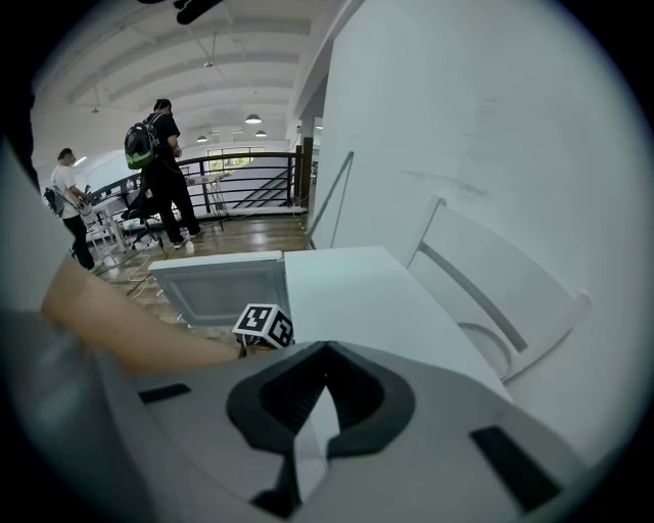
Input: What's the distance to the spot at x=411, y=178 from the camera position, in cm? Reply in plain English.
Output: I'd estimate 38.0 cm.
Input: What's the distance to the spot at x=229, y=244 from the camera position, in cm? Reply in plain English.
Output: I'd estimate 163.8 cm.
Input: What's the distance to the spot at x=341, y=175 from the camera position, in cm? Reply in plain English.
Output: I'd estimate 81.9 cm.
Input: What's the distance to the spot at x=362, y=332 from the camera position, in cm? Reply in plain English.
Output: I'd estimate 20.1 cm.
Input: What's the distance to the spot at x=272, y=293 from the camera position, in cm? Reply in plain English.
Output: I'd estimate 38.1 cm.
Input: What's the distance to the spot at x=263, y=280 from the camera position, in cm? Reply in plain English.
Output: I'd estimate 35.0 cm.
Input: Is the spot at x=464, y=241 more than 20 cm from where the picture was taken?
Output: Yes.
